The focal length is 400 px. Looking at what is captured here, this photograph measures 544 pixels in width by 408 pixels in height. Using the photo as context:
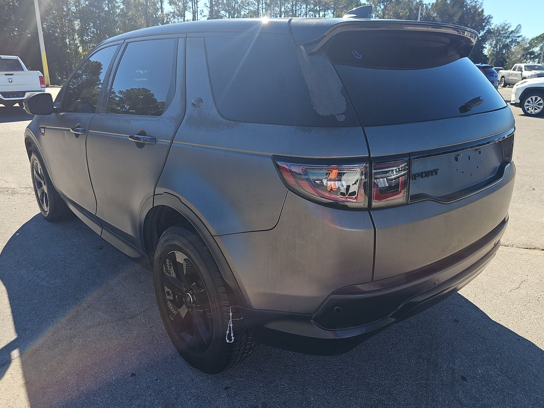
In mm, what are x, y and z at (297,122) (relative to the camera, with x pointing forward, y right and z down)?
(1676, 107, -339)

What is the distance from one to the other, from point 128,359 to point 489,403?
6.54 ft

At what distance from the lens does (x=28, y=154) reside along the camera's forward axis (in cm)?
478

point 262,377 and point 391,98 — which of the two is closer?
point 391,98

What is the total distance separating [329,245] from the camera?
161 cm

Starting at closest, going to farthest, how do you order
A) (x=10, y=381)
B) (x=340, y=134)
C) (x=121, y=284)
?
(x=340, y=134) < (x=10, y=381) < (x=121, y=284)

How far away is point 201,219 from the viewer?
196 cm

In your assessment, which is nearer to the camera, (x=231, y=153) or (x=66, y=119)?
(x=231, y=153)

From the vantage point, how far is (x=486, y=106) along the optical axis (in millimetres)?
2186

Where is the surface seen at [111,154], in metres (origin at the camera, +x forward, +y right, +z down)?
(2.72, -1.08, -0.34)

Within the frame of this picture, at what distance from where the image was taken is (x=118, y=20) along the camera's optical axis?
162 ft

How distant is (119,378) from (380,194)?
1762mm

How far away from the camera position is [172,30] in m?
2.46

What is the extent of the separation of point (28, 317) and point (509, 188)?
10.6 ft

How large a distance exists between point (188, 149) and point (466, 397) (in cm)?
194

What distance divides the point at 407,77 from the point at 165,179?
1343 millimetres

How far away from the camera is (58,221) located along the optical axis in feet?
14.9

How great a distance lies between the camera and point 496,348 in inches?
98.0

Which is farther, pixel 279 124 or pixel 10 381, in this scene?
pixel 10 381

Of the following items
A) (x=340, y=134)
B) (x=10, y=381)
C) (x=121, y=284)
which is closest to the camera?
(x=340, y=134)

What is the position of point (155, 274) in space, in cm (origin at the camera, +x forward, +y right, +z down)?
(249, -71, 43)

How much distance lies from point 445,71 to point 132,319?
2513 mm

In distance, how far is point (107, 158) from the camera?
279 cm
